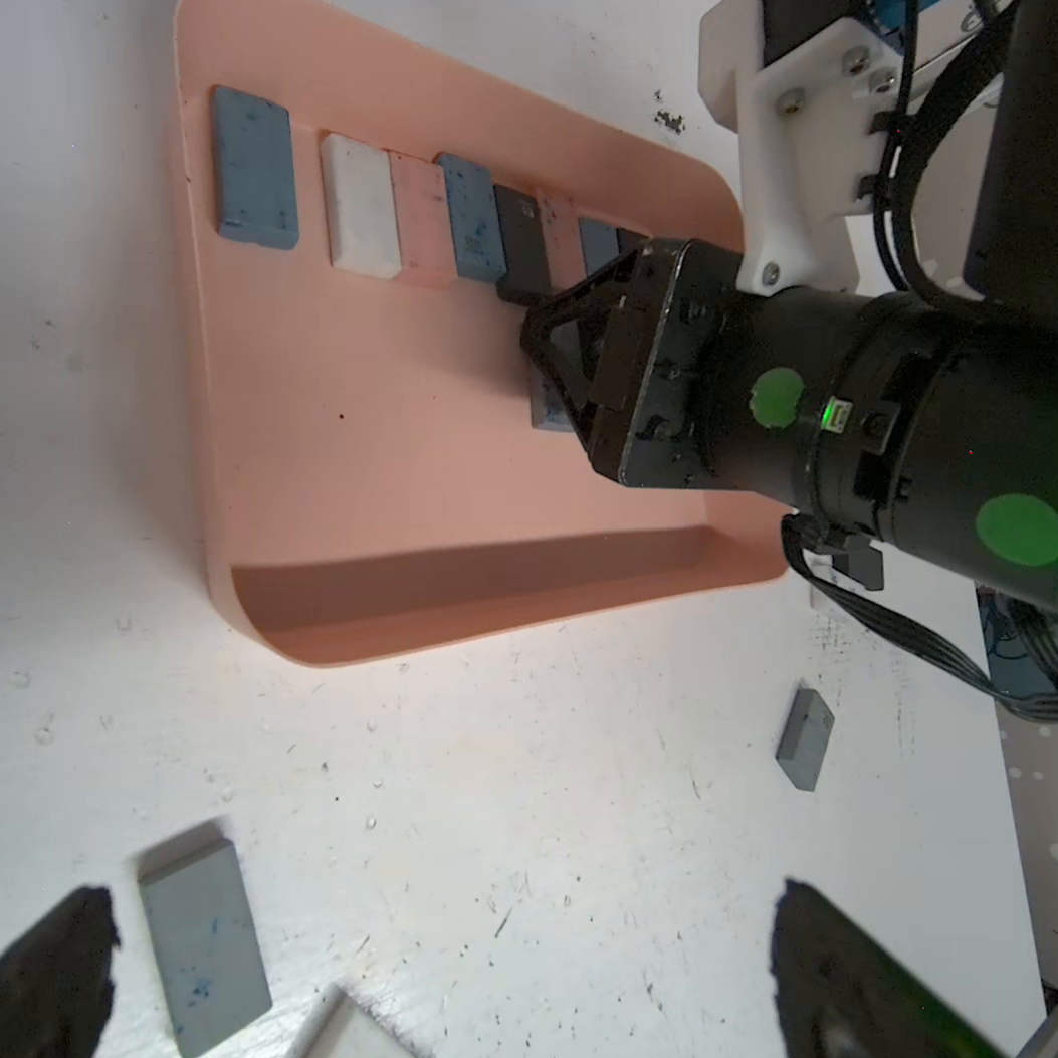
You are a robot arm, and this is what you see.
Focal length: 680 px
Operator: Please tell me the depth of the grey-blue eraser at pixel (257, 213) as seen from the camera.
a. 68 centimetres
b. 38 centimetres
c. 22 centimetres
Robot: c
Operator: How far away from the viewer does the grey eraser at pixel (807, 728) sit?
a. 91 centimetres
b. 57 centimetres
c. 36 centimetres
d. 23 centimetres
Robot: c
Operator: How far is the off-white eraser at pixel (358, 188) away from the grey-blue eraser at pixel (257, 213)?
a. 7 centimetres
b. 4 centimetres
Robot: b
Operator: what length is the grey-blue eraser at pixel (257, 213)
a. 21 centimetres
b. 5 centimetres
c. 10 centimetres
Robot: b
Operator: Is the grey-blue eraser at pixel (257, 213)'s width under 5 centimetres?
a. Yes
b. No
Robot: a
